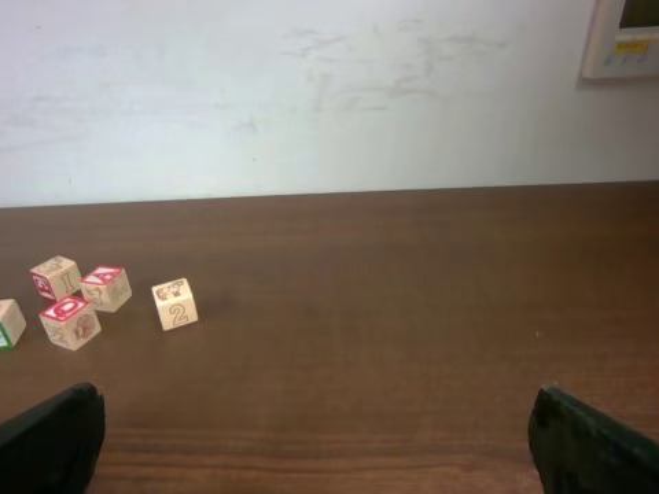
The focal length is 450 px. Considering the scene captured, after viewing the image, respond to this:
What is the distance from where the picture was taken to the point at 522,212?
56.4 centimetres

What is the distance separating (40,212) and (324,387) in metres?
0.521

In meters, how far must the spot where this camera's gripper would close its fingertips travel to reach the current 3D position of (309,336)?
0.279

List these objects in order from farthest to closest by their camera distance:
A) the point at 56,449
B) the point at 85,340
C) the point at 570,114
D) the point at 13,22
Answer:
the point at 570,114 → the point at 13,22 → the point at 85,340 → the point at 56,449

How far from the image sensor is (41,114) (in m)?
0.566

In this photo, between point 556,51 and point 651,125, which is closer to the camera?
point 556,51

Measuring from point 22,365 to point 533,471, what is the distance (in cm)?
37.7

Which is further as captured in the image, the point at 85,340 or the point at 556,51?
the point at 556,51

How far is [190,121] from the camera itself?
1.894 ft

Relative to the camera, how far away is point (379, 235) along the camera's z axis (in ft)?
1.716

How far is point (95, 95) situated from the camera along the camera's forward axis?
0.557 m

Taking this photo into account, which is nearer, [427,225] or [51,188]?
[427,225]

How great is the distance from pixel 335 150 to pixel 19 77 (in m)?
0.412

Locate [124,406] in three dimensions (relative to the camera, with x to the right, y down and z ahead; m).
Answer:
(-0.145, 0.113, 0.309)

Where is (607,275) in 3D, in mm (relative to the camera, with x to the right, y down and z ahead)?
(270, 27, 439)

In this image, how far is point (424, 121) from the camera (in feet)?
1.928

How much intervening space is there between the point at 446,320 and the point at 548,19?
0.398 m

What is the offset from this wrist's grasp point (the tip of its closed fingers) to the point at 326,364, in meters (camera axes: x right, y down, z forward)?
(0.001, 0.056, 0.248)

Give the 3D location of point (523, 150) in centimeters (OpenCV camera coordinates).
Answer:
(26.4, -13.2, 61.3)

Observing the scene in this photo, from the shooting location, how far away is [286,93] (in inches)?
22.16

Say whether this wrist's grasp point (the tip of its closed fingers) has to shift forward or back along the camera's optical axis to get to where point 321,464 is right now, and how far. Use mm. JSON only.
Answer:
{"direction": "forward", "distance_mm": 174}

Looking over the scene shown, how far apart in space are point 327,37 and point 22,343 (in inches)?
17.85

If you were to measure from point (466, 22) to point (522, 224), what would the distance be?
249mm

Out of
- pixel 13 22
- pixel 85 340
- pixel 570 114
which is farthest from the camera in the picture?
pixel 570 114

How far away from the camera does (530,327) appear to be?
0.374 m

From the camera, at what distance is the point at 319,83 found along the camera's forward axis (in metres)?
0.557

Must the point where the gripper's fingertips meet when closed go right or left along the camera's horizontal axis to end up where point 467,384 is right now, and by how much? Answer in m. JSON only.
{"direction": "right", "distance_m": 0.102}
